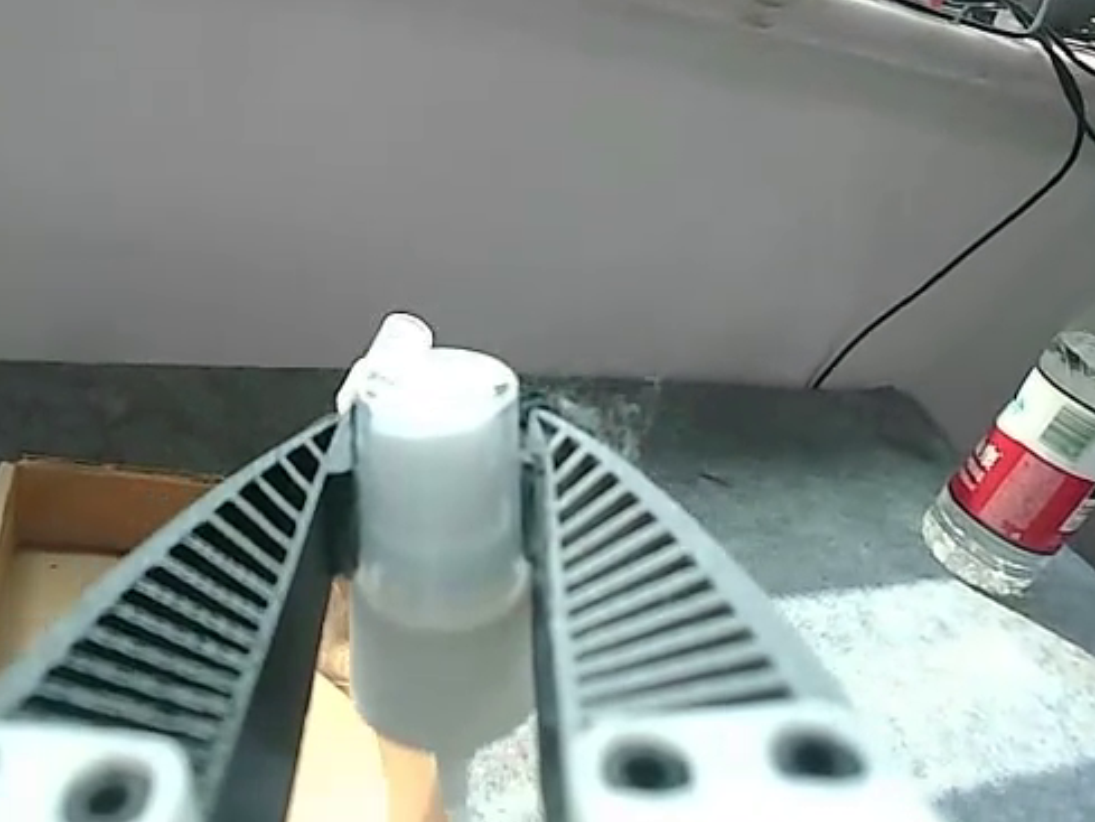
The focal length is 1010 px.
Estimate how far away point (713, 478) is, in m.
0.595
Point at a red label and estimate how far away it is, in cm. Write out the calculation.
Location: (1008, 487)
Edge pixels: (997, 535), (1038, 457)
Span in the image = √((1038 - 997)² + (535 - 457)²) = 88 px
Real span ≈ 4.9 cm
Distance from the camera = focal length × real span / span in the image = 1010 × 4.9 / 88 = 56.2 cm
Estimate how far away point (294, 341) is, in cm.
55.3
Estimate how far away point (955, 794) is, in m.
0.434
